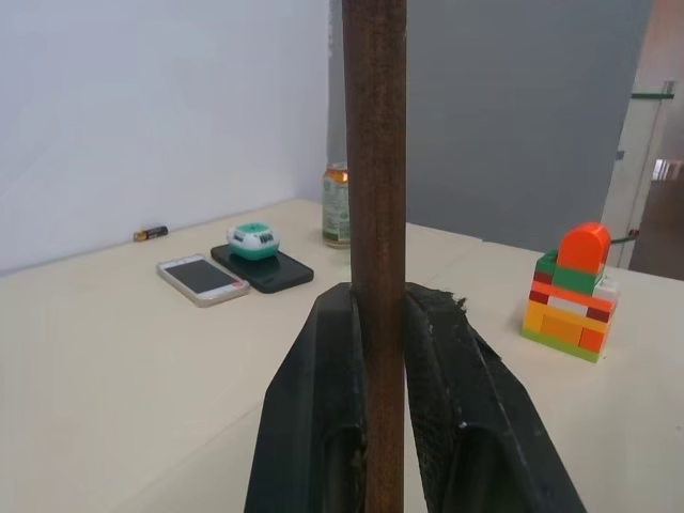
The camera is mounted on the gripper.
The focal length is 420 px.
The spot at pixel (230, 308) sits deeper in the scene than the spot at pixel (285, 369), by thirty-six centimetres.
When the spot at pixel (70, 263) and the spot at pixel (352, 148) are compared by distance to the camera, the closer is the spot at pixel (352, 148).
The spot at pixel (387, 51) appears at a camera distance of eight centimetres.
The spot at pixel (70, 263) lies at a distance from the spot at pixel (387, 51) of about fifty-seven centimetres.
